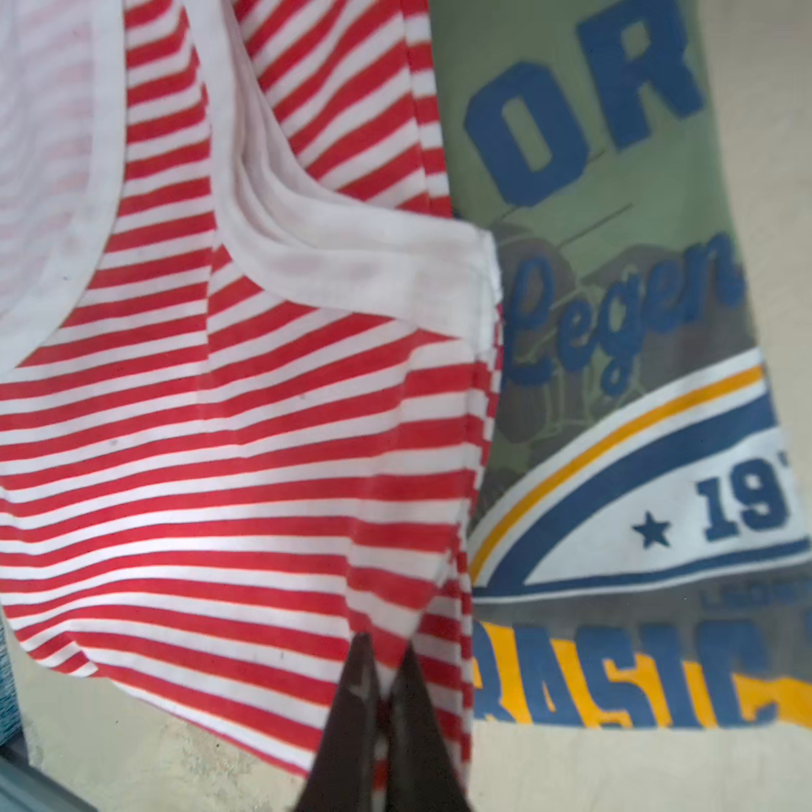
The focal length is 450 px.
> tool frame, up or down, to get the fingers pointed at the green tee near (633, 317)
up
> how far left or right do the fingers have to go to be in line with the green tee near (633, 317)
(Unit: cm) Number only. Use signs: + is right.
5.3
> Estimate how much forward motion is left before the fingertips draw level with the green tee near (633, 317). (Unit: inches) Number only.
1.2
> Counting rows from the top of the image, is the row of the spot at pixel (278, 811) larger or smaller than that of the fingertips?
larger
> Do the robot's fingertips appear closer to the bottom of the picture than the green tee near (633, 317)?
yes
